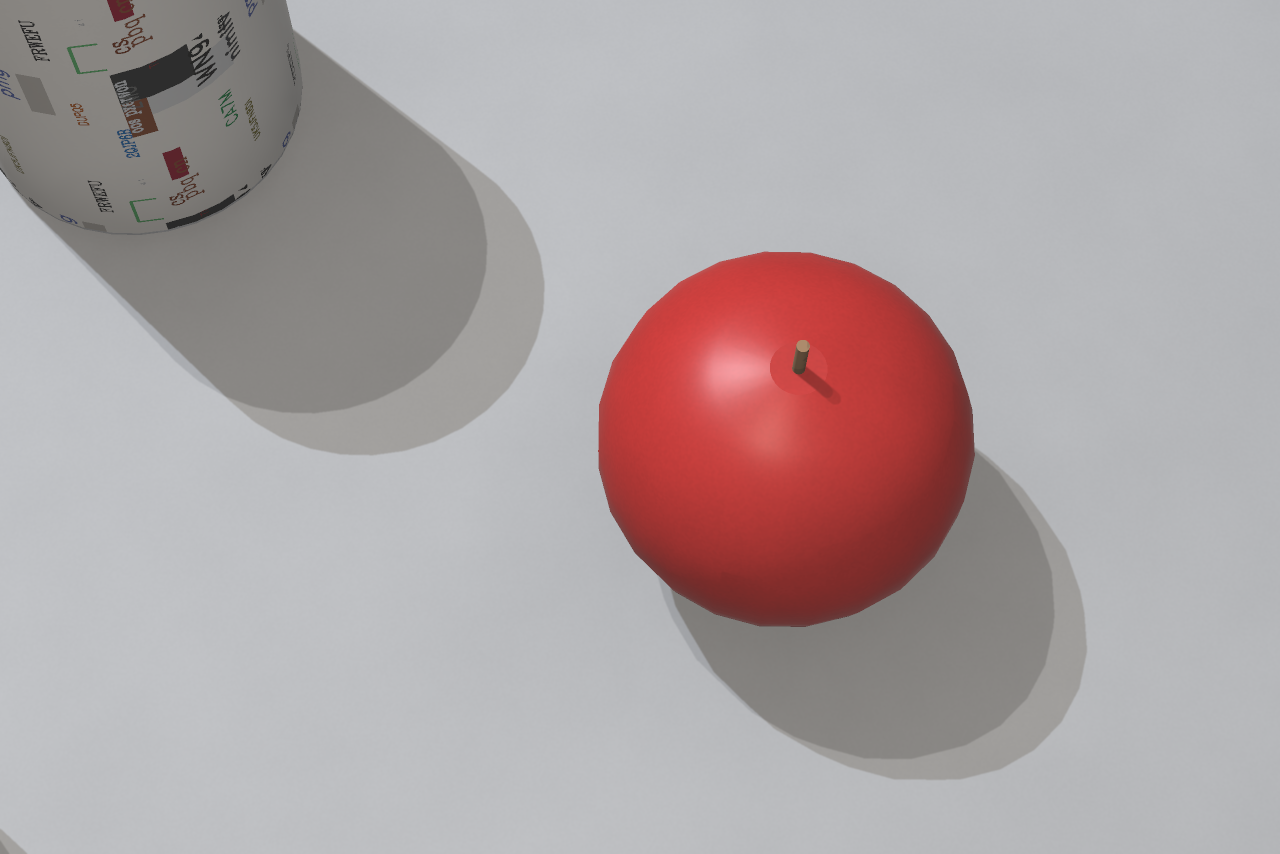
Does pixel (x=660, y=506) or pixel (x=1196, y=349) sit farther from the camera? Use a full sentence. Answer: Depth comparison of pixel (x=660, y=506) and pixel (x=1196, y=349): the farther is pixel (x=1196, y=349).
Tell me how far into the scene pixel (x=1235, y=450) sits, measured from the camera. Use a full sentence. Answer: The distance from the camera to pixel (x=1235, y=450) is 19.6 inches.
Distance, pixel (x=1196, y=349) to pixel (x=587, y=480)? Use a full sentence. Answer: distance from pixel (x=1196, y=349) to pixel (x=587, y=480) is roughly 5.5 inches
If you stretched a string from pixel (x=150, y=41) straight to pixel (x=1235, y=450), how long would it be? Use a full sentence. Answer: The distance from pixel (x=150, y=41) to pixel (x=1235, y=450) is 9.8 inches.
